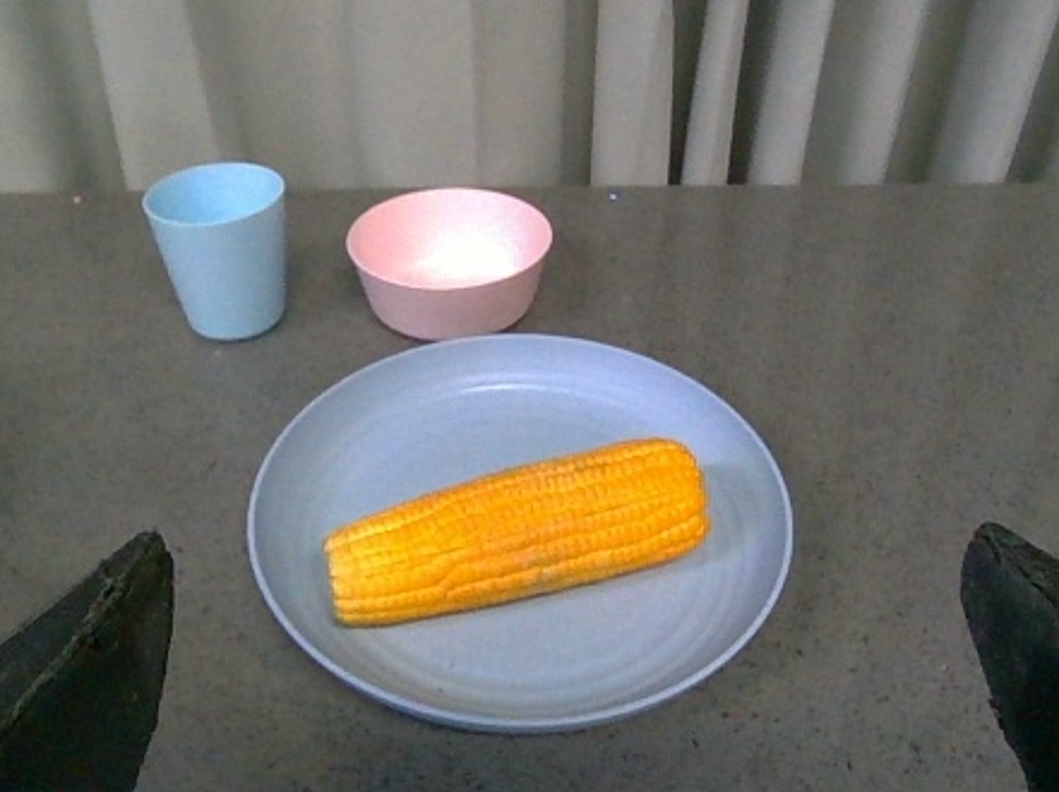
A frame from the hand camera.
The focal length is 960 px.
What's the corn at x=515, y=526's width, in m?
0.050 meters
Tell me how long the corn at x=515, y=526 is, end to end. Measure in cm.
15.0 centimeters
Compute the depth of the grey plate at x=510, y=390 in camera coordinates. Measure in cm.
49.0 centimeters
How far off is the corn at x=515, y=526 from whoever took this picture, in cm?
36.2 centimeters
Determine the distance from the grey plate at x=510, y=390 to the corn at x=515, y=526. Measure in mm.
136 millimeters
